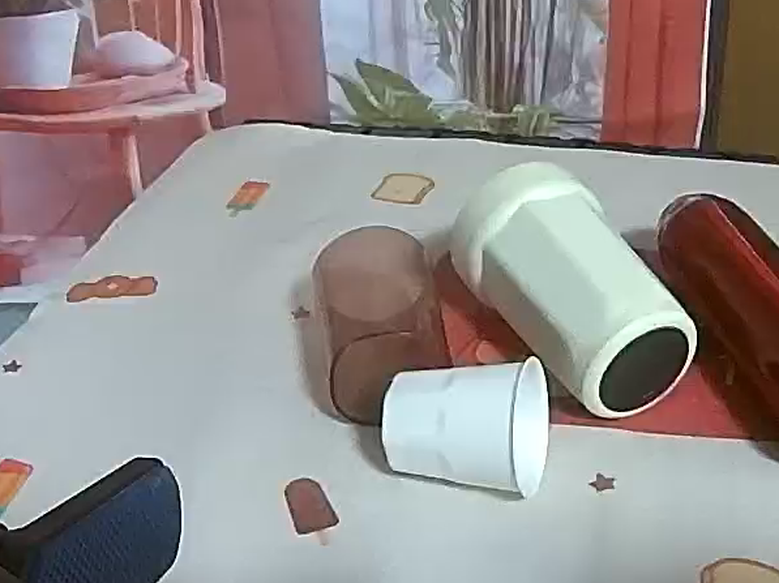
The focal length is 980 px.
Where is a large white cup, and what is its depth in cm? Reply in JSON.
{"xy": [533, 244], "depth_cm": 52.2}
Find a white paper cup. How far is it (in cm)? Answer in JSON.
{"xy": [467, 421], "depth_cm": 44.1}
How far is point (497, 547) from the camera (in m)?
0.435
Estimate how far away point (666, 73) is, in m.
0.978
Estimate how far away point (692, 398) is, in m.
0.520
